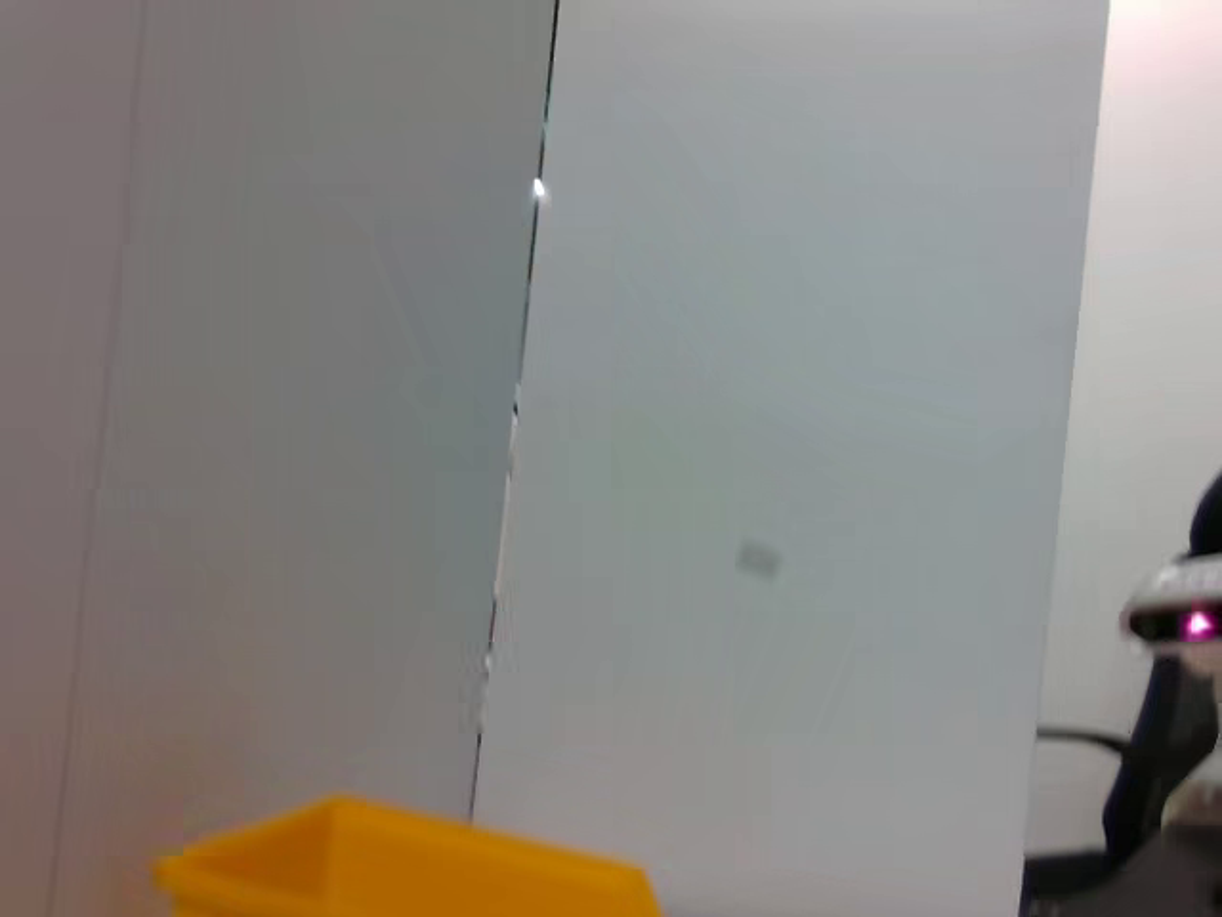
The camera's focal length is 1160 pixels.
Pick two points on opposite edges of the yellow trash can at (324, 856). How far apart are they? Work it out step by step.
True span: about 20.2 cm
Edges: (168, 856), (598, 856)
Span in the image = 598 - 168 = 430 px
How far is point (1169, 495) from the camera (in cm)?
237.8
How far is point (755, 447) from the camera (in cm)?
85.4
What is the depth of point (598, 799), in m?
0.872
